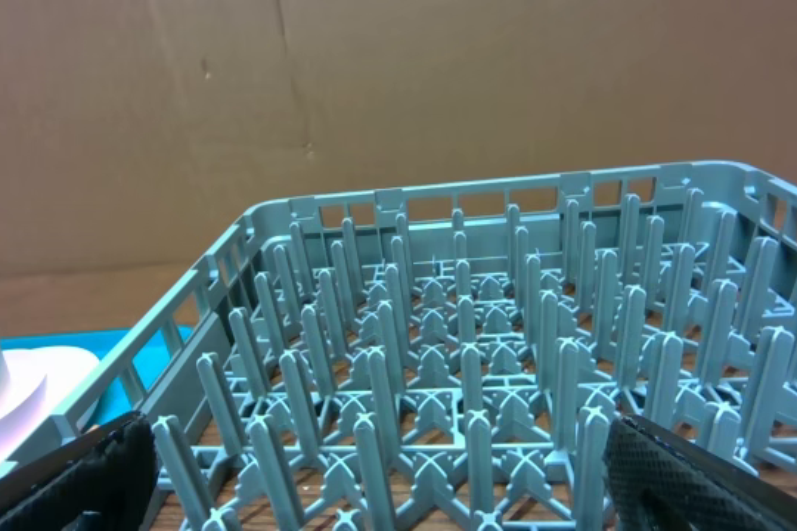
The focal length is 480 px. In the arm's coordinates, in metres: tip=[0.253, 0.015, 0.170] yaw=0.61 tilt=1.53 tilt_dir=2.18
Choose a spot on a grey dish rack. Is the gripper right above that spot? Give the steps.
Grey dish rack: pixel (678, 289)
Where the gripper would land: below the picture
Gap right in the picture ~ 0.205 m
Gap up in the picture ~ 0.239 m
Picture right, in the arm's axes = (cos(yaw), sin(yaw)) = (cos(0.61), sin(0.61)) = (0.820, 0.573)
Picture up, in the arm's axes = (-sin(yaw), cos(yaw)) = (-0.573, 0.820)
Move = gap right * picture right + gap up * picture up = 0.205 * (0.820, 0.573) + 0.239 * (-0.573, 0.820) = (0.031, 0.313) m
New position = tip + move = (0.253, 0.015) + (0.031, 0.313) = (0.284, 0.328) m
Length of the move = sqrt(0.031**2 + 0.313**2) = 0.315 m
Lined up (within 0.02 m)? 0.315 >= 0.02, so no
